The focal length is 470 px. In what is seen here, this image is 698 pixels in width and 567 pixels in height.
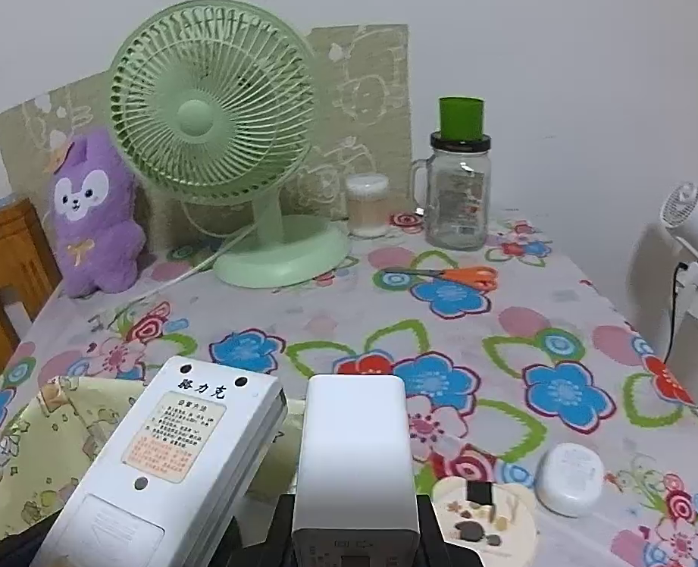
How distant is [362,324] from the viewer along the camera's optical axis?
44.6 centimetres

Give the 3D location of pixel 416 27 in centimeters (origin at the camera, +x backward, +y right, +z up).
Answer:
(-56.1, 8.7, 35.3)

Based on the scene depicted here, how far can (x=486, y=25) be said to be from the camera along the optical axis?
1.848 feet

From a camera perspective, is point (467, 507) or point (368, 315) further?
point (368, 315)

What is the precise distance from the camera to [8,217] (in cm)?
54.5

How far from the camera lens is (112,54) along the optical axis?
0.519 metres

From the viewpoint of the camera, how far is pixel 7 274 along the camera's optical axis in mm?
586

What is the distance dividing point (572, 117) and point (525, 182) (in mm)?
134

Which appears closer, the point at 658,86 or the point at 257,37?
the point at 257,37

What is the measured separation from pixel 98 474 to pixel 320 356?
0.297 metres

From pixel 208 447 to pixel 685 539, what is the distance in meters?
0.303

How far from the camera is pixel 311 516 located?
0.084m

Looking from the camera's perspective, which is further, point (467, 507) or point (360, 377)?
point (467, 507)

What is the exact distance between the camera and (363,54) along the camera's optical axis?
1.882 ft

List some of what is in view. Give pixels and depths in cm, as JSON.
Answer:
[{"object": "table", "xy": [508, 343], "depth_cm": 40.5}, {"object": "charger", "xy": [354, 479], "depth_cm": 9.2}, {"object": "jar", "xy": [456, 195], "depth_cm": 53.6}]

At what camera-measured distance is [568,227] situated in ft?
2.388

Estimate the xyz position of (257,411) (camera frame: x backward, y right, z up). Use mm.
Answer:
(-133, -28, -38)

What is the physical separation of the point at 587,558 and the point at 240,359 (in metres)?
0.323
